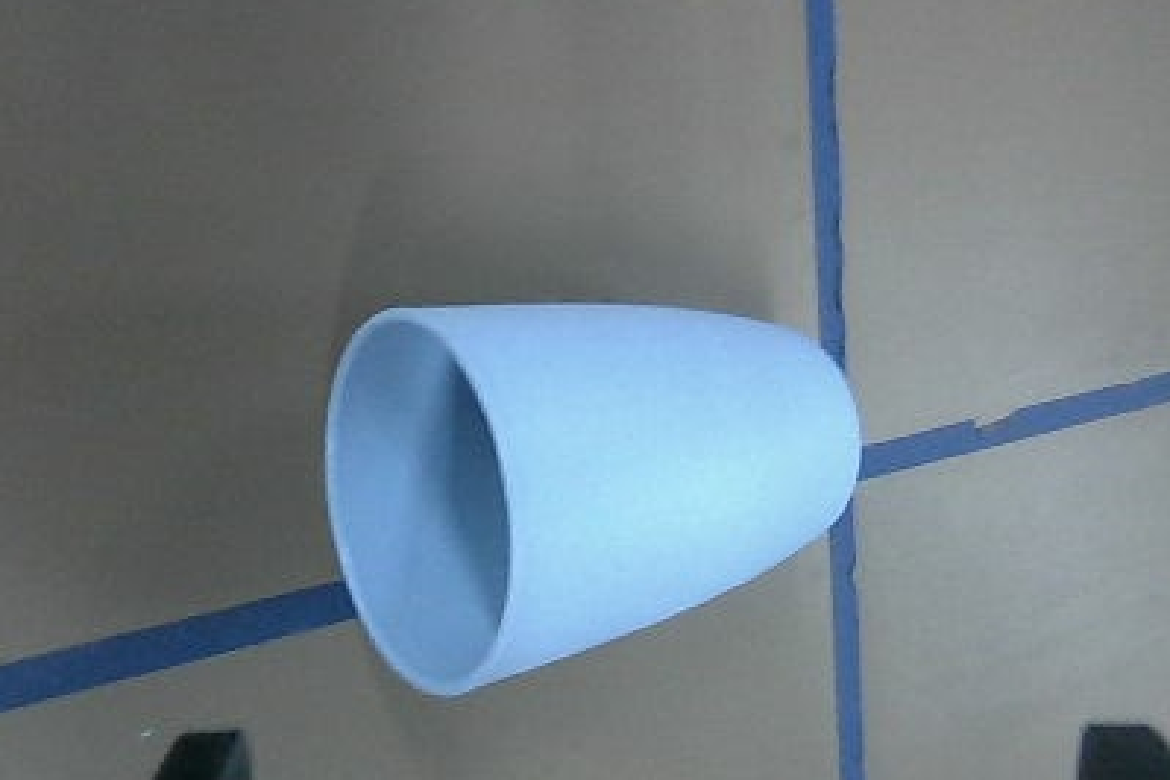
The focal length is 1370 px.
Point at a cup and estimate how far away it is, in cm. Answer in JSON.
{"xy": [555, 476], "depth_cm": 25.5}
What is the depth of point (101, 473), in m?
0.286
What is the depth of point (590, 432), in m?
0.262
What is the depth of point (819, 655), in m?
0.393
